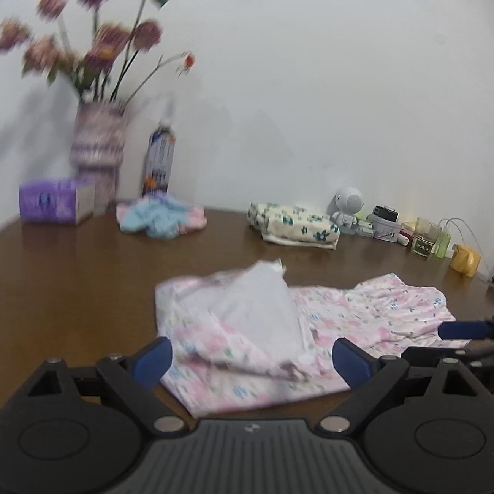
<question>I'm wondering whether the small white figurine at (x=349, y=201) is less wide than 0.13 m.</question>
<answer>Yes.</answer>
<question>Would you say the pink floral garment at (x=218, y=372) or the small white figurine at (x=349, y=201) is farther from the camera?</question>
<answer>The small white figurine.</answer>
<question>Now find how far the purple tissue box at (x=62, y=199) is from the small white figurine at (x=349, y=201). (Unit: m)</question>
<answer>About 0.704 m.</answer>
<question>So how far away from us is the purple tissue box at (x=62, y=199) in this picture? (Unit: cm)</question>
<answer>About 40.6 cm.</answer>
